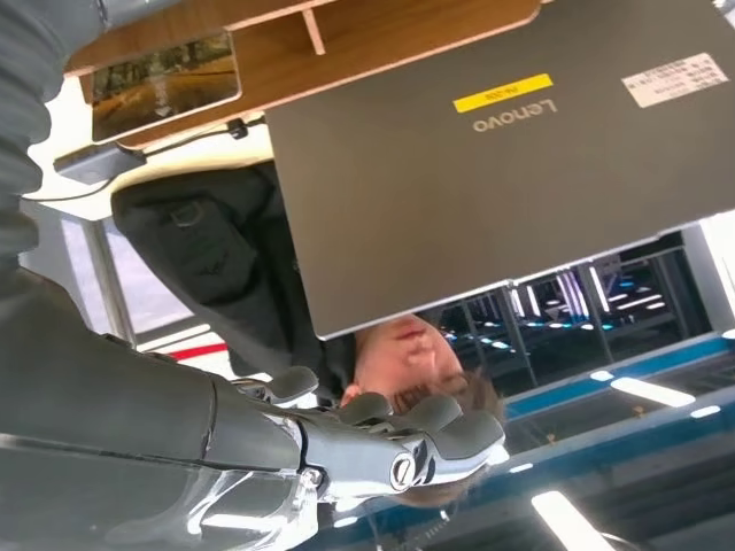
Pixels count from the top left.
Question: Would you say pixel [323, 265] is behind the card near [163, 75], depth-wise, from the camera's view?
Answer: Yep

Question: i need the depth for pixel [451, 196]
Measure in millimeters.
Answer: About 349 mm.

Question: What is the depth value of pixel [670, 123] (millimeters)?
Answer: It's 354 mm away.

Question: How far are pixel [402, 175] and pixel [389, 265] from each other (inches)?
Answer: The distance is about 2.9 in.

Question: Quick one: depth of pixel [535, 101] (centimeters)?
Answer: Depth: 37.7 cm.

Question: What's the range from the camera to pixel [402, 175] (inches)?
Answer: Its depth is about 14.3 in.

